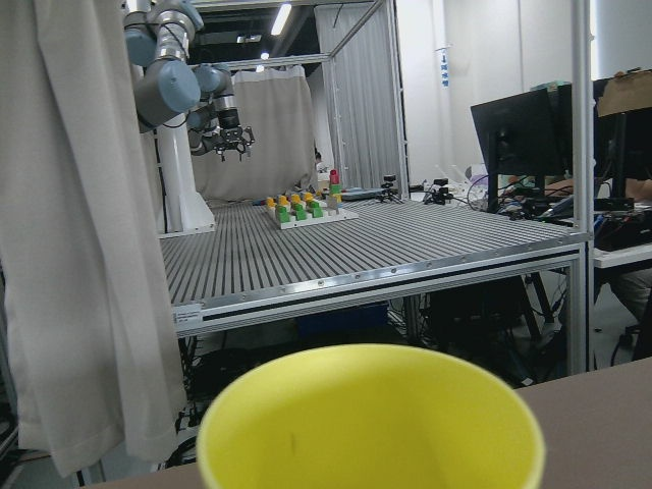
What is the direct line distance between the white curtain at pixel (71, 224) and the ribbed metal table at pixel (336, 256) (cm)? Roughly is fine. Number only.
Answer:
59
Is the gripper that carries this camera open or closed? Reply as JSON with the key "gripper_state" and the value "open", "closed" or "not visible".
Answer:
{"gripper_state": "not visible"}
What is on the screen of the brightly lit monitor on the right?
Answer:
The monitor on the right isn't brightly lit; its visible face is dark, with no picture to be seen.
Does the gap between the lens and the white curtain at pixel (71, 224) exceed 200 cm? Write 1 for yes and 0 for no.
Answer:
0
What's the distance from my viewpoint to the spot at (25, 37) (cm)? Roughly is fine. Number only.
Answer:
77
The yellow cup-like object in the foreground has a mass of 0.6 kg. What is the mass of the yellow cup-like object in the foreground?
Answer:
Its mass is 0.6 kg.
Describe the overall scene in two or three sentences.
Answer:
A yellow, cup-like object stands close to the camera, in front of a metal-framed workstation with a ribbed top. A robot arm hangs over the workstation, which holds a board of colourful pieces, and pale curtains hang around it. Dark monitors and tangled cables sit on the right.
